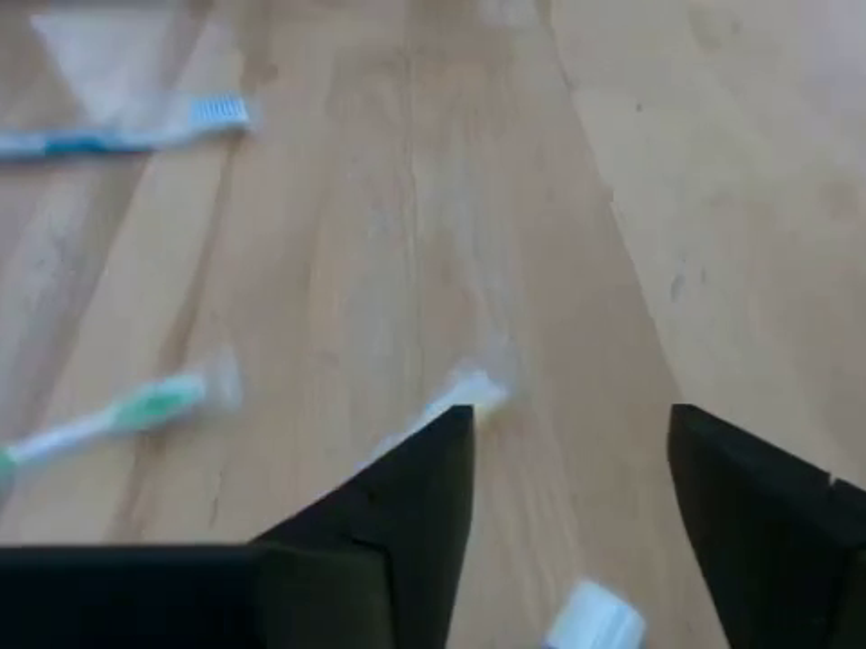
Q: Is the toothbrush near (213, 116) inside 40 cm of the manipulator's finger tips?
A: Yes.
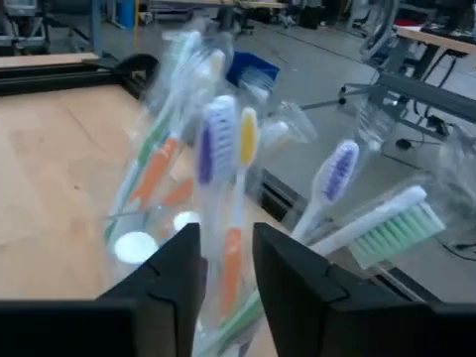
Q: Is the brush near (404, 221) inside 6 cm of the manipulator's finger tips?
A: No.
